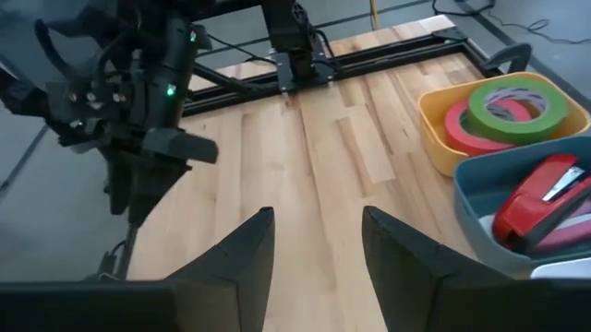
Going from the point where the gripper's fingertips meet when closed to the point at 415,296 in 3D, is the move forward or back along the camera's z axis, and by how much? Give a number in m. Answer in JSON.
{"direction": "back", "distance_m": 0.039}

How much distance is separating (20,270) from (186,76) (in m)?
2.023

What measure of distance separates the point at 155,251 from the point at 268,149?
27.6cm

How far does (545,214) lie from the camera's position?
1.101 ft

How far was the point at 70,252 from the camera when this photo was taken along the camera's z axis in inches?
64.06

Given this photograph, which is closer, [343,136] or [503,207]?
[503,207]

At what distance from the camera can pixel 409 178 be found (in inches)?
19.64

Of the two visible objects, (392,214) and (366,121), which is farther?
(366,121)

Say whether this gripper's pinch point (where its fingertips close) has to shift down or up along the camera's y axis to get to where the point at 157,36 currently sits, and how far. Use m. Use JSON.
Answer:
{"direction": "up", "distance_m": 0.135}

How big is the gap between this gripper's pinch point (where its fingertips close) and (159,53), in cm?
24.1

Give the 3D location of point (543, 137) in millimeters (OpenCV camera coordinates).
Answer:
(349, -42, 413)

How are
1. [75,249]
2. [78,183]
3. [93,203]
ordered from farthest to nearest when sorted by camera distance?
[78,183], [93,203], [75,249]

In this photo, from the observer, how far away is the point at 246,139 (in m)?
0.641

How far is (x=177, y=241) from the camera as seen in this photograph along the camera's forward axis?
0.513 meters

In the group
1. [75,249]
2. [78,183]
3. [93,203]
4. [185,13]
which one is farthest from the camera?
[78,183]

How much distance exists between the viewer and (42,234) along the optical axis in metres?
1.756

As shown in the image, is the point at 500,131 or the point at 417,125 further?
the point at 417,125

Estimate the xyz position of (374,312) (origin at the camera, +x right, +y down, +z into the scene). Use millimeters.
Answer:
(105, 185, 383)

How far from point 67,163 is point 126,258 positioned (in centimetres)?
213.2

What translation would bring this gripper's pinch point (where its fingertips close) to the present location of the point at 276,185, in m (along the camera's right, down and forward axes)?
(-0.040, 0.014, 0.437)

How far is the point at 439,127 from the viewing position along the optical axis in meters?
0.520

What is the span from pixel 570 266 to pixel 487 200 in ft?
0.491

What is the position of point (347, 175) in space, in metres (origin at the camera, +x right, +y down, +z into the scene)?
(0.096, 0.013, 0.527)

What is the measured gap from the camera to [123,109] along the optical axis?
26.2 cm

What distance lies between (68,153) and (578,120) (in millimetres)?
2759

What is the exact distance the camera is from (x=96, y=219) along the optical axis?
1732 millimetres

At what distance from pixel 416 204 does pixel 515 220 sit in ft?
0.469
